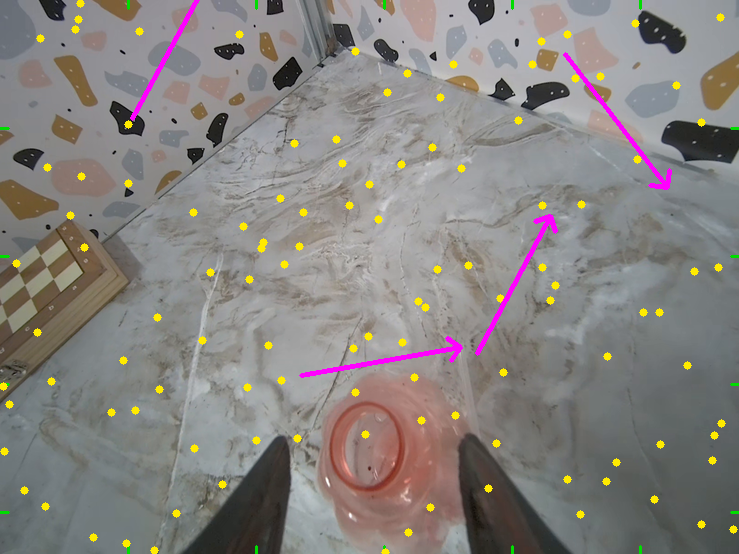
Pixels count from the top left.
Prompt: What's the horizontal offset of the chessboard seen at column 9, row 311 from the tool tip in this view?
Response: left 14.8in

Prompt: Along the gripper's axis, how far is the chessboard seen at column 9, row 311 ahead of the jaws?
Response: ~8.0in

